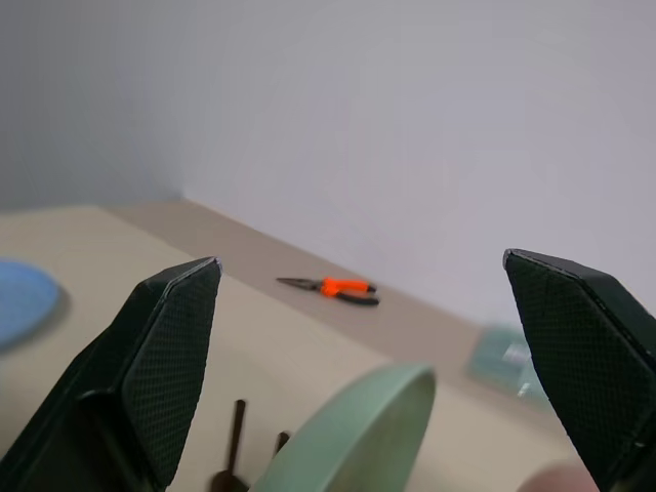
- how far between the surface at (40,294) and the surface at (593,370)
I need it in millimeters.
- About 541 mm
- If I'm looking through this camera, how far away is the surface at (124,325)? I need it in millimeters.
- About 65 mm
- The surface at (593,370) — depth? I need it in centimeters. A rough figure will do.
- About 7 cm
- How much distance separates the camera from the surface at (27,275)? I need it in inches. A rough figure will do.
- About 19 in
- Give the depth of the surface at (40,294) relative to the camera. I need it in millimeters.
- About 460 mm
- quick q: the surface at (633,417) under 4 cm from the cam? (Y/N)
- N
